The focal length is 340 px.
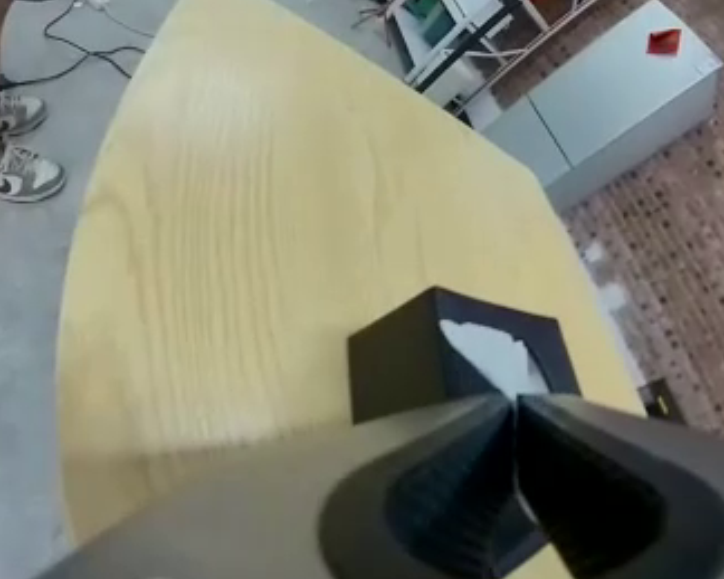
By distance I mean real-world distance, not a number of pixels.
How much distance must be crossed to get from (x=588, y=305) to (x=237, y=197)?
0.503 m

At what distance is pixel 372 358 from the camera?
178 millimetres

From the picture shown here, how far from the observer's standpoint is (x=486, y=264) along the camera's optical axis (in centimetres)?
32.5

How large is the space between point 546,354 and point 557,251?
1.203 ft

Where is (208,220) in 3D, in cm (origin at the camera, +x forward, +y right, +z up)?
(18.3, -8.1, 3.3)

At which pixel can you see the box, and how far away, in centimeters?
(394, 365), 16.2 centimeters

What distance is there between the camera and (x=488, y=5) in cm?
162.3

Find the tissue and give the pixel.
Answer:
(499,356)

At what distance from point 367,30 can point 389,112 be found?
2.536 metres

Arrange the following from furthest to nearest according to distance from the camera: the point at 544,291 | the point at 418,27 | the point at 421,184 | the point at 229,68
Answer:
the point at 418,27 > the point at 544,291 > the point at 421,184 > the point at 229,68

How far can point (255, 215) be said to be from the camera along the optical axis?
201 mm

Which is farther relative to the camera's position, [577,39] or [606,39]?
[577,39]

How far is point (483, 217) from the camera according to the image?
1.198ft

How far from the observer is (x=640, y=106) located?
945 mm

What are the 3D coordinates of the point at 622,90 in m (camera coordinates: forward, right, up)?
(0.996, 1.076, 0.879)

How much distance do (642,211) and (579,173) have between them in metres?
0.543

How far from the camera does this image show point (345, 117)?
28.6 cm

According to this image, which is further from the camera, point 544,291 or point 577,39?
point 577,39

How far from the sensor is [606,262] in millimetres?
1590
